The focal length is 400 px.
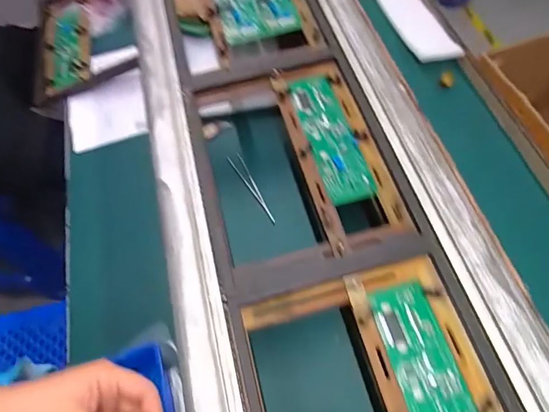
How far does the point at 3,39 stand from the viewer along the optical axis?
0.963 meters

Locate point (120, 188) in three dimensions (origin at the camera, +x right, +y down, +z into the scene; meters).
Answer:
(-0.259, -0.029, 0.683)

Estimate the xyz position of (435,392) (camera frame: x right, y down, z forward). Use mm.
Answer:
(142, 164, 349)

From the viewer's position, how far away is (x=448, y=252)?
40.4 cm

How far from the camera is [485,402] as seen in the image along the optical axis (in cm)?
34.2

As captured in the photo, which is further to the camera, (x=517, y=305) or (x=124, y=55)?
(x=124, y=55)

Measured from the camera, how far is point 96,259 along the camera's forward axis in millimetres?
746

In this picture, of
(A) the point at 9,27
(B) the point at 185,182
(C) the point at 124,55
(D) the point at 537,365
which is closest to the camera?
(D) the point at 537,365

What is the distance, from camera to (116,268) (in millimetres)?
757

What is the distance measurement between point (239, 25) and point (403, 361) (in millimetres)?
509

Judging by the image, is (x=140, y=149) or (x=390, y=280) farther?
(x=140, y=149)

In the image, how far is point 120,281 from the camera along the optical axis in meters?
0.767

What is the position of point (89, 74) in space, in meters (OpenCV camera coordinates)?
(-0.319, -0.227, 0.702)

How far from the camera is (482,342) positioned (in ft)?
1.198

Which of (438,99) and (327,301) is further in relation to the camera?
(438,99)

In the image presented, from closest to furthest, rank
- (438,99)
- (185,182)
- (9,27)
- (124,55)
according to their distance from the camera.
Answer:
(185,182) → (438,99) → (124,55) → (9,27)

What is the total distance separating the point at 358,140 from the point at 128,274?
51.2 cm

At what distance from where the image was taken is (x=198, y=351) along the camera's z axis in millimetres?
372

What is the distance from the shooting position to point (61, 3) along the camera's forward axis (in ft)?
2.667

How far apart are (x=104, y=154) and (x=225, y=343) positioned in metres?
0.410

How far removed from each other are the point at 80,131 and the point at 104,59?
138 millimetres

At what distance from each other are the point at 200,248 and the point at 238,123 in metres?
0.287

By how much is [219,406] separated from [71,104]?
1.922 ft
